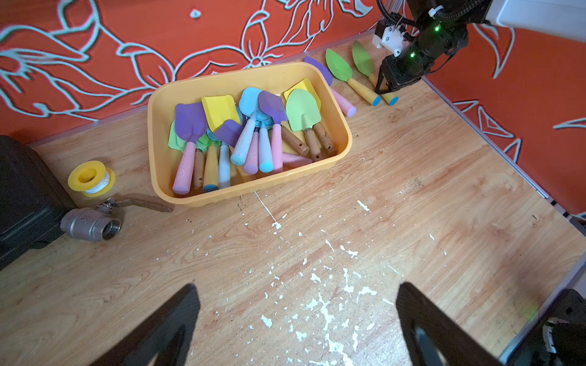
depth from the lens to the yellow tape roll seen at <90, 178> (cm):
37.9
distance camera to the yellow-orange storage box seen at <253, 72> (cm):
43.8
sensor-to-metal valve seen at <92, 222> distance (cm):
31.6
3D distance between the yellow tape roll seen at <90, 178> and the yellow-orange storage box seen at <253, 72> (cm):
36.3
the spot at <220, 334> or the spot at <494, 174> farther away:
spot at <494, 174>
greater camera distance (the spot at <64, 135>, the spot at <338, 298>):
spot at <64, 135>
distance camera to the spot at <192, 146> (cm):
39.1
